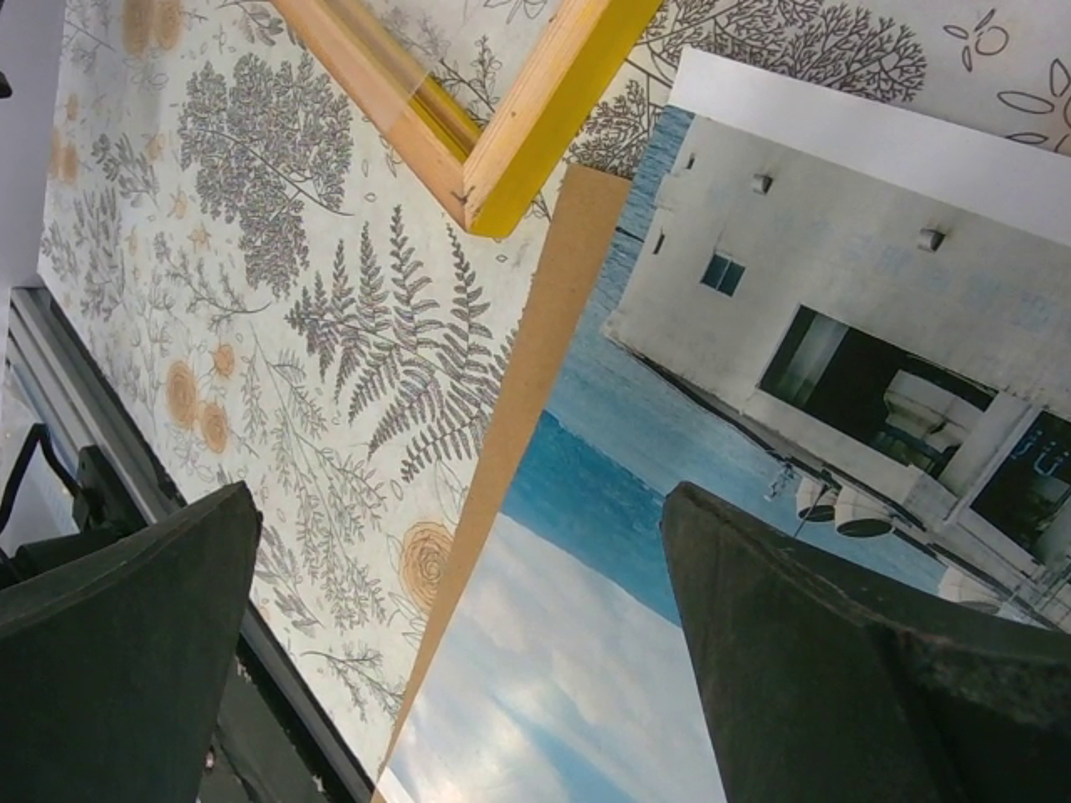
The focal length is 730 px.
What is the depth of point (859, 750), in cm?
7.5
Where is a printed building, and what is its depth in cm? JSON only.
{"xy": [921, 347], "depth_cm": 15.5}
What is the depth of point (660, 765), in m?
0.21
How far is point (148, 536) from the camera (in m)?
0.11
